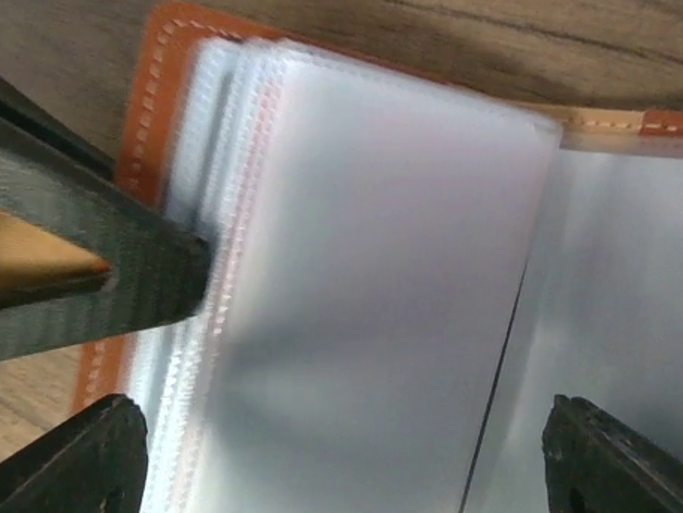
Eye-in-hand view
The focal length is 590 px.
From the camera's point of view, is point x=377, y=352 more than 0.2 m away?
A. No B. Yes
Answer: A. No
